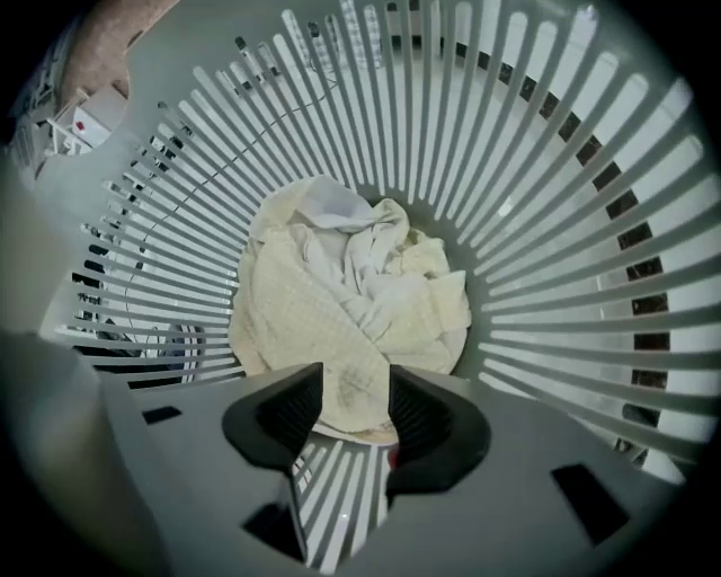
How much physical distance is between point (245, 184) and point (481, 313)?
0.267 meters

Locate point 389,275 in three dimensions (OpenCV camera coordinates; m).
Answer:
(0.032, -0.010, 0.170)

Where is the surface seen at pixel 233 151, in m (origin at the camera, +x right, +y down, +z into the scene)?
(-0.118, -0.127, 0.115)

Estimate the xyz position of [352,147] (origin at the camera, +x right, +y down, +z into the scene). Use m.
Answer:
(-0.006, -0.129, 0.133)

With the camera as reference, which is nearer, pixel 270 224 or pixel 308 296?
pixel 308 296

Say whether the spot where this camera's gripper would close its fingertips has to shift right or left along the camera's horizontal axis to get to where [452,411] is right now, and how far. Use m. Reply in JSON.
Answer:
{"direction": "right", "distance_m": 0.039}

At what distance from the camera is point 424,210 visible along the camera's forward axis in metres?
0.162

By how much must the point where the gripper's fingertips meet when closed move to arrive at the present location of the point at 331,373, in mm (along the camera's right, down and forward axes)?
(-15, 20, 24)

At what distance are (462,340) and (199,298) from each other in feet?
0.946

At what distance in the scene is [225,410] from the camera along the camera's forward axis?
1.57 inches

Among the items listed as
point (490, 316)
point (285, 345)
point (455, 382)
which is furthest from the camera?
point (285, 345)

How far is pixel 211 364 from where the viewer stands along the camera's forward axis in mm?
144

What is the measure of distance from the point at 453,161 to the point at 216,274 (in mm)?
268

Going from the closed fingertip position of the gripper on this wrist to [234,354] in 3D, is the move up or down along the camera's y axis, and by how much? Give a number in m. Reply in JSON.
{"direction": "down", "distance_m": 0.032}

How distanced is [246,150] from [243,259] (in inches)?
4.99

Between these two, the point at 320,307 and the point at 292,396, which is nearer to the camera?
the point at 292,396

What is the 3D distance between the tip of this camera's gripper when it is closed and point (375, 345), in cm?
3.8

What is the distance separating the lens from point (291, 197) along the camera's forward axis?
0.582 feet

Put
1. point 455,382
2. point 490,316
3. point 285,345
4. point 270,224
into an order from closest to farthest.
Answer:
point 455,382 < point 490,316 < point 285,345 < point 270,224

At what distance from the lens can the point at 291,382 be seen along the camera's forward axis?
67 mm

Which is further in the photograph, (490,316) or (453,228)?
(453,228)

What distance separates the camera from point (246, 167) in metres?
0.133

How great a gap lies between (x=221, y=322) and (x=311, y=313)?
0.450 ft

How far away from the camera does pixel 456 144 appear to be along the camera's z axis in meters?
0.081

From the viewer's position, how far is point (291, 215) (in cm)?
18.3

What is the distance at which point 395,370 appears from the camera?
0.087 metres
